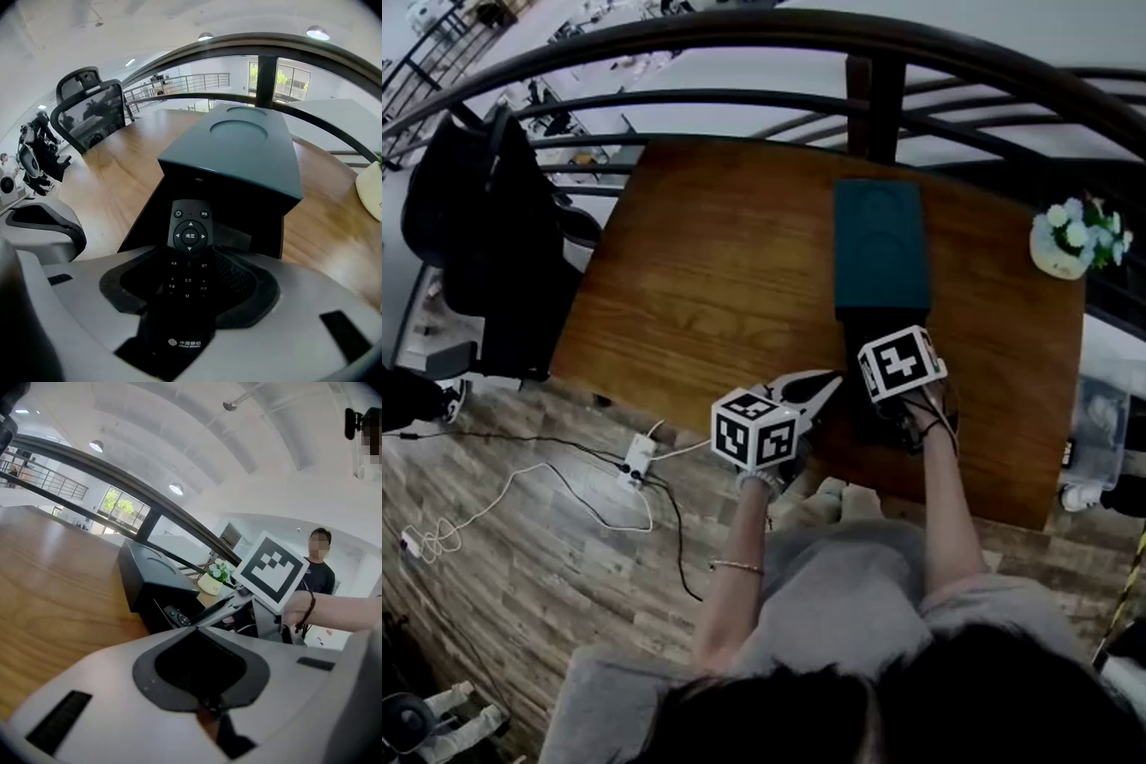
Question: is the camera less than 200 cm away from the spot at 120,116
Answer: Yes.

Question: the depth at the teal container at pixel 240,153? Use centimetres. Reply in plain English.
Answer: The camera is 10.8 cm from the teal container at pixel 240,153.

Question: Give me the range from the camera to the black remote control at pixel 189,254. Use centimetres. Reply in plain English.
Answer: That's 9.3 cm.

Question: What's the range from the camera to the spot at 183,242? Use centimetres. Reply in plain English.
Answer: Maybe 9.7 cm.

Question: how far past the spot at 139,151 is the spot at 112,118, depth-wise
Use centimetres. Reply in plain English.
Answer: About 32.0 cm.

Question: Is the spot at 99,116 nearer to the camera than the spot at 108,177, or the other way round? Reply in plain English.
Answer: The spot at 108,177 is closest.

